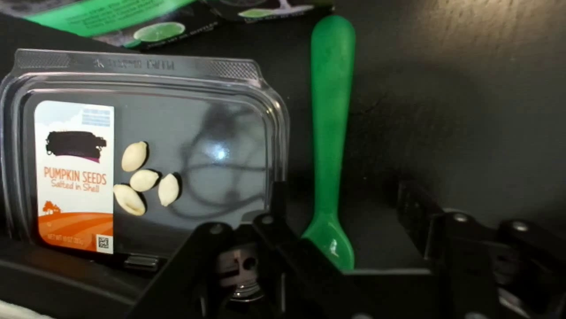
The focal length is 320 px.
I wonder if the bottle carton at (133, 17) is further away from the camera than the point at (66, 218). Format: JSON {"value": false}
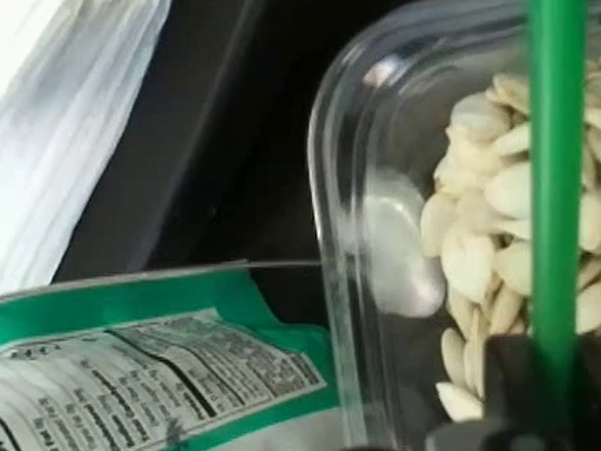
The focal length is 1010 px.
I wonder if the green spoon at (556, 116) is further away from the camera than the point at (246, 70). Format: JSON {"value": false}
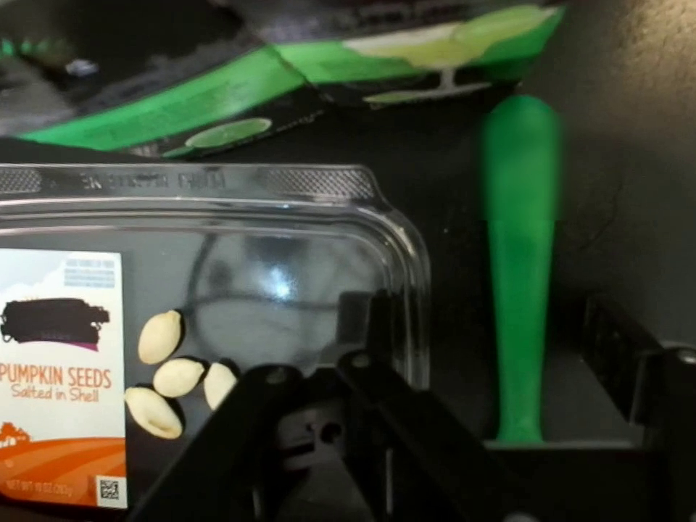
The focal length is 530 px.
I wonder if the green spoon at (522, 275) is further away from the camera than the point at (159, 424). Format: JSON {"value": false}
